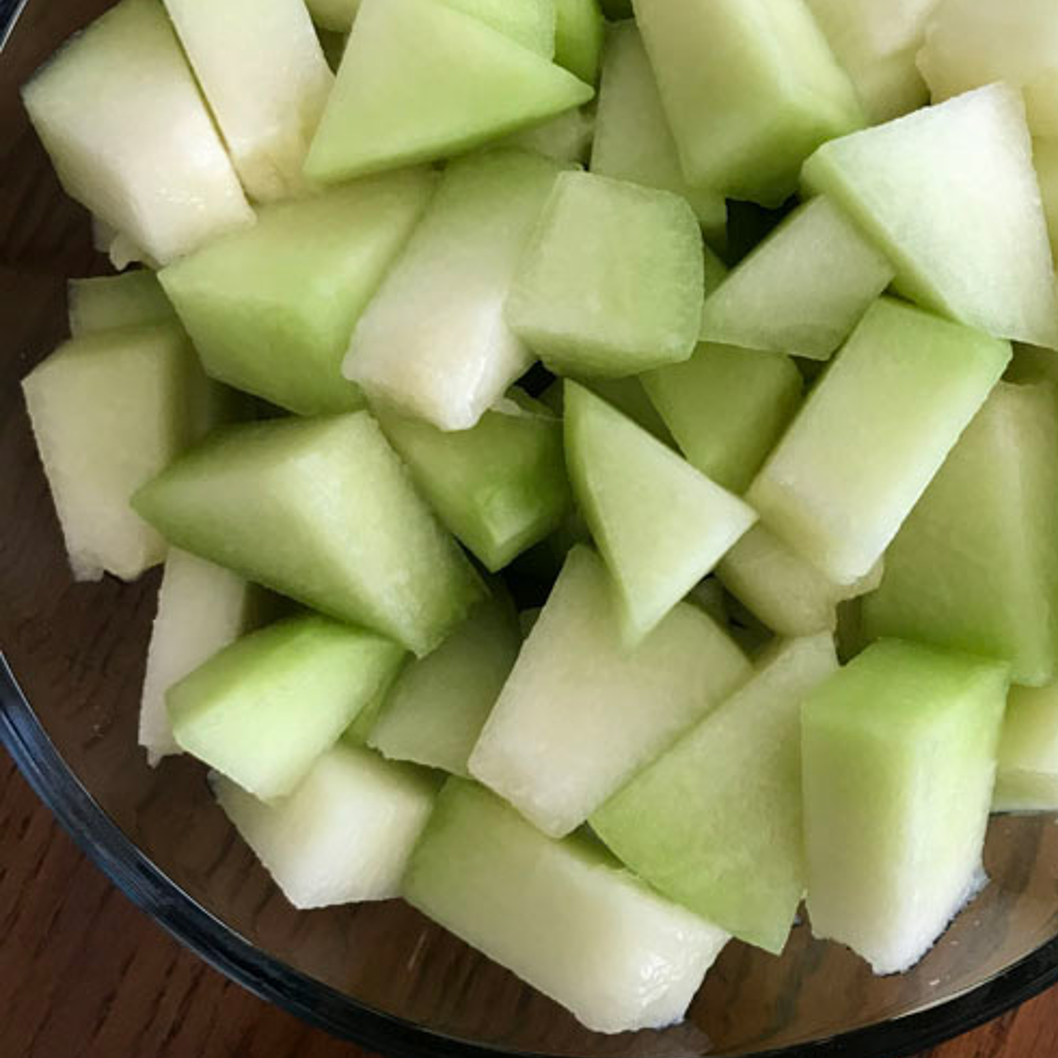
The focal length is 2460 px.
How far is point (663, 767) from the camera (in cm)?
36.5
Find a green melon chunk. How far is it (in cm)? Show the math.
Position in the image: (320, 523)
Opposite edges: (173, 463), (480, 592)
Span in pixels = sqrt((480 - 173)**2 + (592 - 463)**2) = 333 px
Actual span ~ 4.9 cm
Distance = focal length * actual span / span in pixels = 2460 * 4.9 / 333 = 36.2 cm
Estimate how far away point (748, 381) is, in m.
0.37
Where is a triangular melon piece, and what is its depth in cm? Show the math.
Position in the image: (428, 85)
Opposite edges: (329, 102), (581, 80)
Span in pixels = sqrt((581 - 329)**2 + (102 - 80)**2) = 253 px
Actual span ~ 3.7 cm
Distance = focal length * actual span / span in pixels = 2460 * 3.7 / 253 = 36.0 cm
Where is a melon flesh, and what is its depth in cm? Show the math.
Position in the image: (897, 797)
Opposite edges: (875, 970), (918, 646)
Span in pixels = sqrt((918 - 875)**2 + (970 - 646)**2) = 327 px
Actual span ~ 4.7 cm
Distance = focal length * actual span / span in pixels = 2460 * 4.7 / 327 = 35.4 cm
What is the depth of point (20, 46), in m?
0.40
